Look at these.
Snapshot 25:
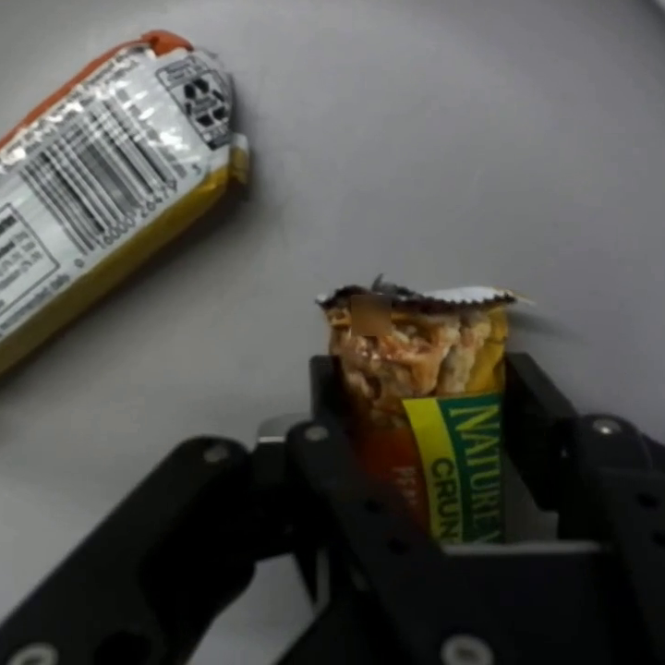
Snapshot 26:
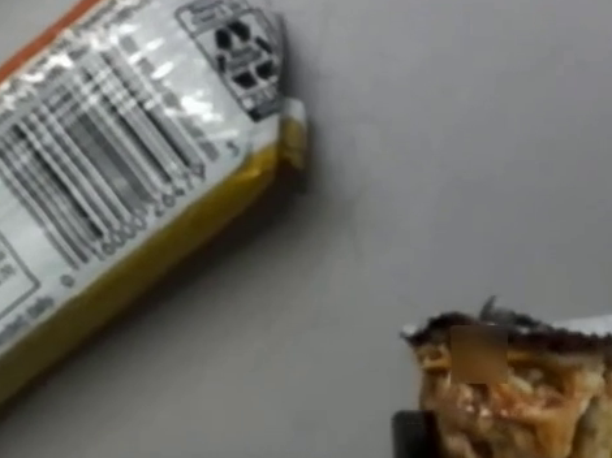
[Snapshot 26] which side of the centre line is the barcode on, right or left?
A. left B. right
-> A
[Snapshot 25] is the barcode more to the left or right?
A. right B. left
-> B
